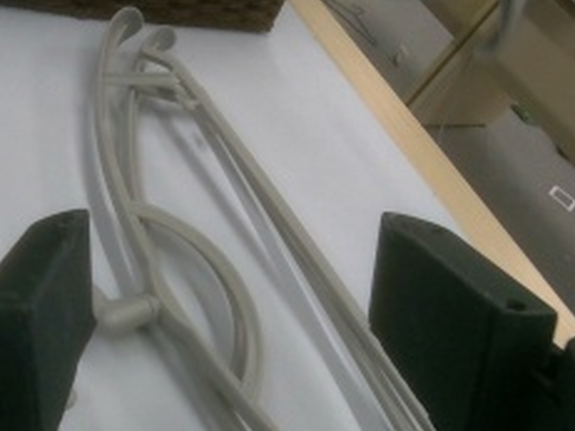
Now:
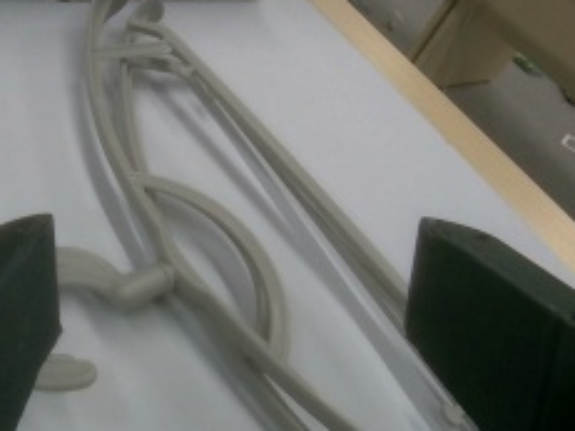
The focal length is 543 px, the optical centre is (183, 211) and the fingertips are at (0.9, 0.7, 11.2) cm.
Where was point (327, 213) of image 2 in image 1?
[310, 257]
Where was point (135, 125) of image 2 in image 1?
[137, 153]
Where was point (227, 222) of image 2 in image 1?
[216, 259]
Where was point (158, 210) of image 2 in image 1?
[150, 241]
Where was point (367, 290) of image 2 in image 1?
[341, 337]
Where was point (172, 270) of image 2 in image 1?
[157, 301]
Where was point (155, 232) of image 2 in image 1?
[145, 263]
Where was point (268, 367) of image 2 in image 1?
[238, 405]
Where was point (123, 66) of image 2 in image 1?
[131, 92]
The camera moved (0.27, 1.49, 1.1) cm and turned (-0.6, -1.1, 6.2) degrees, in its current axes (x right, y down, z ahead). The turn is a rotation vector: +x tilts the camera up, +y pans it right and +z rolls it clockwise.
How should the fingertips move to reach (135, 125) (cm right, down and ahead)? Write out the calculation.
Match in image 1: (137, 153)
Lens distortion: small
Without the rotation = (137, 153) rotated by (0.6, 1.1, -6.2) degrees = (141, 152)
Shift in y = 152 - 125 = 27 px
Pixels from centre = 152 - 211 = -59 px
Depth = (focal length · move down - pixels from centre · move ahead) / shift = (543 · 1.49 - (-59) · 1.1) / 27 = (809.07 - (-64.9)) / 27 = 873.97 / 27 = 32.4 cm
Right of the camera = (x - centre x) · depth / focal length = (135 - 183) · 32.4 / 543 = -2.9 cm
Down from the camera = (y - centre y) · depth / focal length = (125 - 211) · 32.4 / 543 = -5.1 cm
Offset = (right, down, depth) - fingertips = (-2.9, -5.1, 32.4) - (0.9, 0.7, 11.2) = (-3.8, -5.8, 21.2) cm
Between the fingers? no
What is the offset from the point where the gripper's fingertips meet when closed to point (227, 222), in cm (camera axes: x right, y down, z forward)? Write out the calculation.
Match in image 1: (216, 259)
Lens distortion: small
Without the rotation = (216, 259) rotated by (0.6, 1.1, -6.2) degrees = (231, 249)
Shift in y = 249 - 222 = 27 px
Pixels from centre = 249 - 211 = 38 px
Depth = (focal length · move down - pixels from centre · move ahead) / shift = (543 · 1.49 - 38 · 1.1) / 27 = (809.07 - 41.8) / 27 = 767.27 / 27 = 28.4 cm
Right of the camera = (x - centre x) · depth / focal length = (227 - 183) · 28.4 / 543 = 2.3 cm
Down from the camera = (y - centre y) · depth / focal length = (222 - 211) · 28.4 / 543 = 0.6 cm
Offset = (right, down, depth) - fingertips = (2.3, 0.6, 28.4) - (0.9, 0.7, 11.2) = (1.4, -0.1, 17.2) cm
Between the fingers? no
